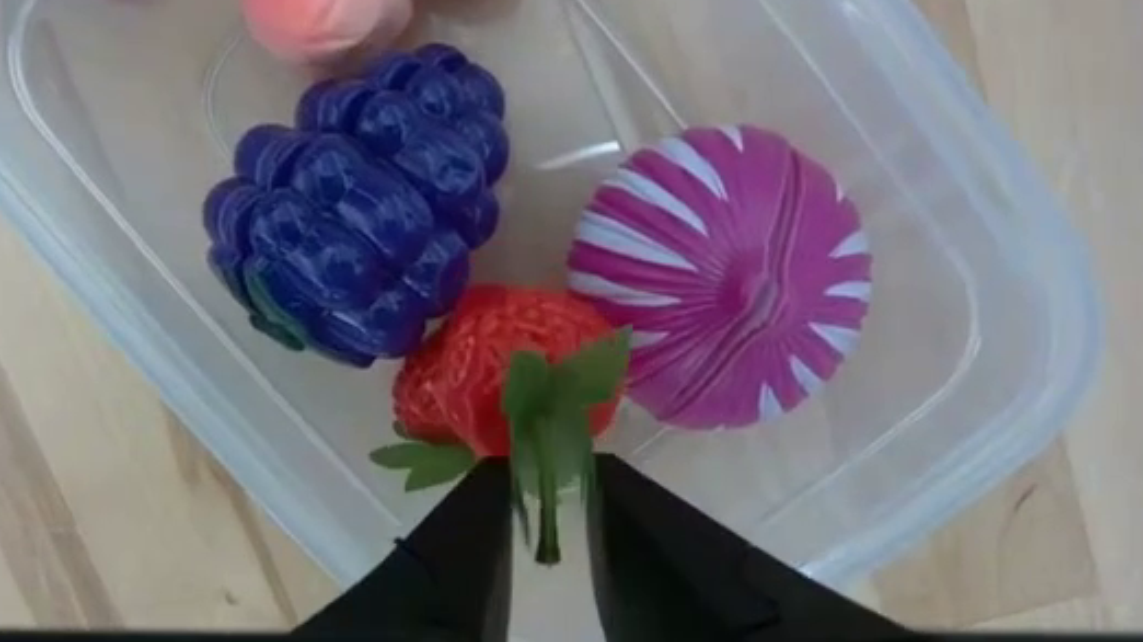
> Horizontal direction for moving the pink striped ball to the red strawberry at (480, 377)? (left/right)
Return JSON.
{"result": "left"}
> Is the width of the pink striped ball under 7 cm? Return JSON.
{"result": true}
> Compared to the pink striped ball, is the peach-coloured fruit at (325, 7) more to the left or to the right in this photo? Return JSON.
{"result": "left"}
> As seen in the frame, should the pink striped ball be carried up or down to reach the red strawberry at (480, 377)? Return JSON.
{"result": "down"}
